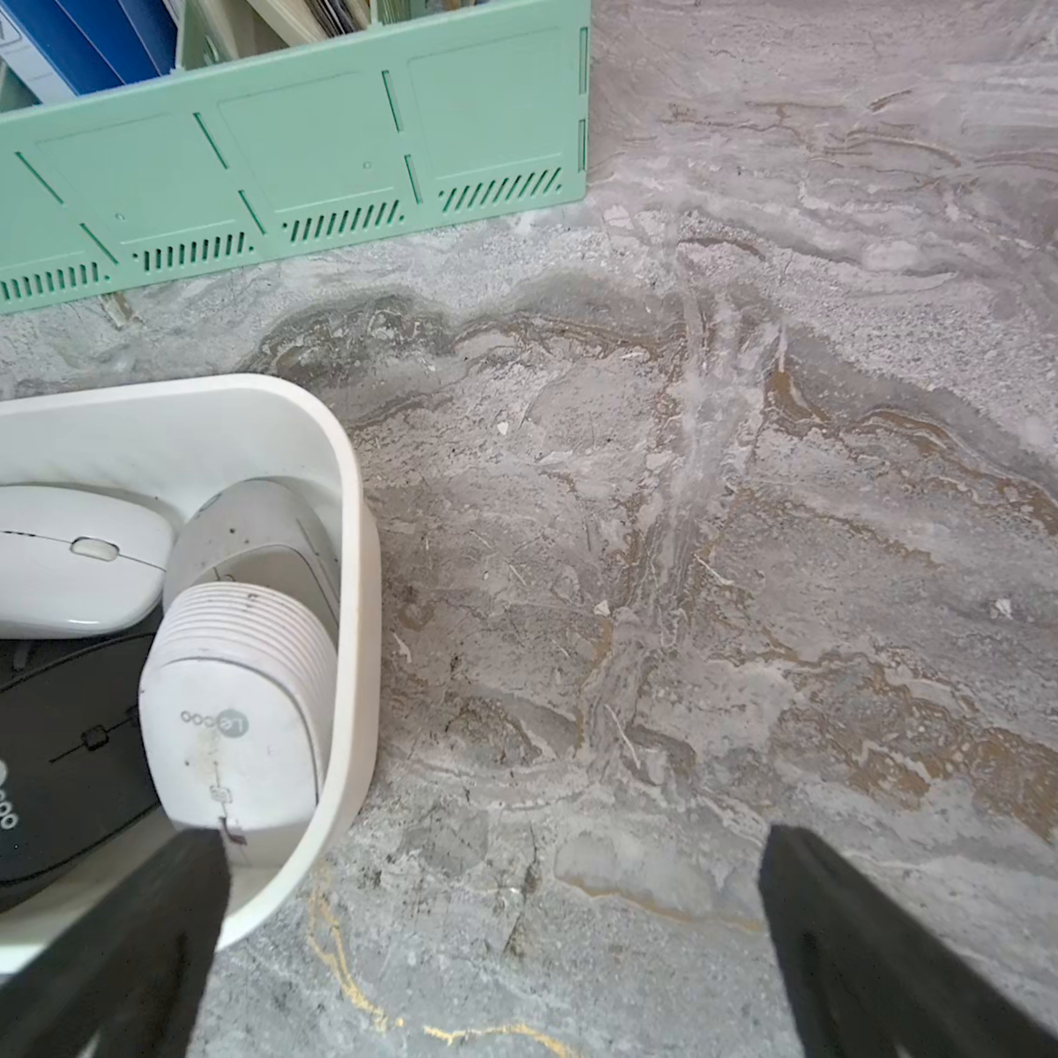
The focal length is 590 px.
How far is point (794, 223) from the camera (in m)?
0.285
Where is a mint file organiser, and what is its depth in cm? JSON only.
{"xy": [256, 158], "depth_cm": 26.4}
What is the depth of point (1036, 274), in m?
0.260
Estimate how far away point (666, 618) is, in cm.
23.0
